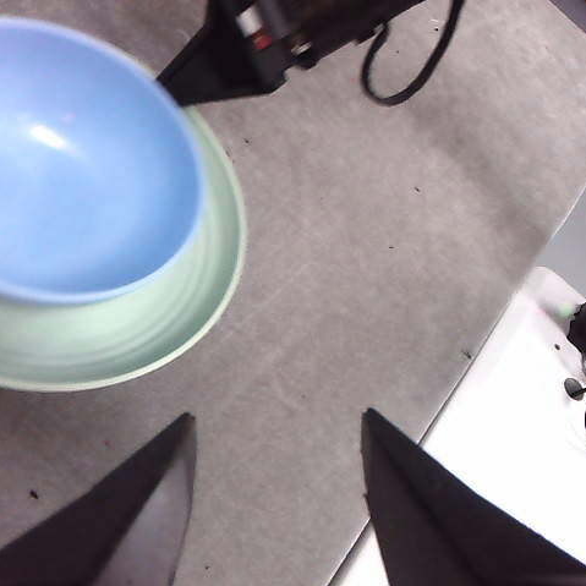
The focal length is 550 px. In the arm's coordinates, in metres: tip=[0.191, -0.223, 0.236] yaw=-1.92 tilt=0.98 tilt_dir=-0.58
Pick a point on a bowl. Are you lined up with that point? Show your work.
Bowl: at (33, 152)
Where the gripper would land if it went straight down: (152, 562)
Gap right in the image: about -0.095 m
Gap up in the image: about 0.175 m
Image right, in the arm's axes = (cos(yaw), sin(yaw)) = (cos(-1.92), sin(-1.92)) = (-0.342, -0.940)
Image up, in the arm's axes = (-sin(yaw), cos(yaw)) = (0.940, -0.342)
Move = gap right * image right + gap up * image up = -0.095 * (-0.342, -0.940) + 0.175 * (0.940, -0.342) = (0.197, 0.029) m
New position = tip + move = (0.191, -0.223) + (0.197, 0.029) = (0.388, -0.194) m
Length of the move = sqrt(0.197^2 + 0.029^2) = 0.199 m
Lined up (within 0.02 m)? 0.199 >= 0.02, so no
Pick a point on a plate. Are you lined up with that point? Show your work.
Plate: at (114, 344)
Where the gripper would land if it went straight down: (152, 562)
Gap right in the image: about -0.039 m
Gap up in the image: about 0.089 m
Image right, in the arm's axes = (cos(yaw), sin(yaw)) = (cos(-1.92), sin(-1.92)) = (-0.342, -0.940)
Image up, in the arm's axes = (-sin(yaw), cos(yaw)) = (0.940, -0.342)
Move = gap right * image right + gap up * image up = -0.039 * (-0.342, -0.940) + 0.089 * (0.940, -0.342) = (0.097, 0.006) m
New position = tip + move = (0.191, -0.223) + (0.097, 0.006) = (0.288, -0.217) m
Length of the move = sqrt(0.097^2 + 0.006^2) = 0.097 m
Lined up (within 0.02 m)? 0.097 >= 0.02, so no
